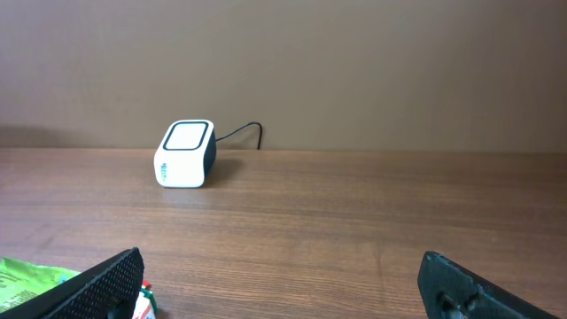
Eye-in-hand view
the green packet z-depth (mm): 299
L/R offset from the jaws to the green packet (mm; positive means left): 266
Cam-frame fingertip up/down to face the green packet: down
